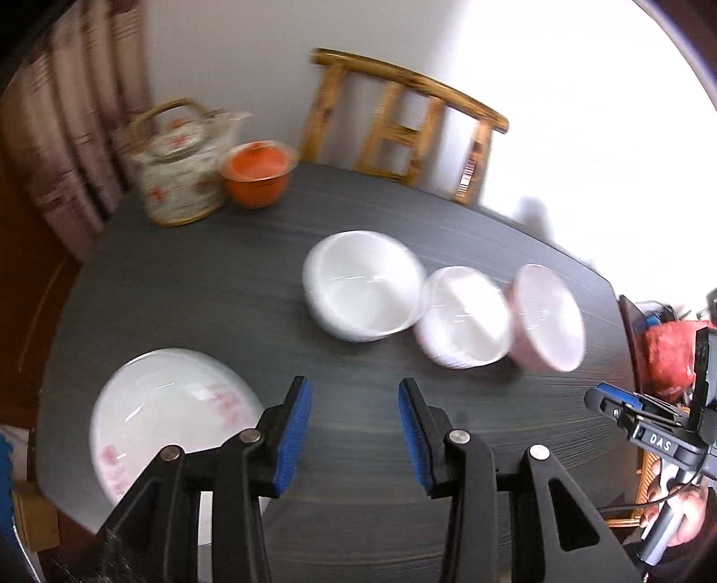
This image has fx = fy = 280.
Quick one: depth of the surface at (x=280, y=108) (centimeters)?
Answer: 48
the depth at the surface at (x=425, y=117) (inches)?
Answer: 17
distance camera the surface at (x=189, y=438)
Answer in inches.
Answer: 8
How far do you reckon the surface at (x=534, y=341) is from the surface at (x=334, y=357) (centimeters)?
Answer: 22
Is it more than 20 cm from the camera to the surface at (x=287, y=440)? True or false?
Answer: false
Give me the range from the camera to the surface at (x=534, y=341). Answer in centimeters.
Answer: 25
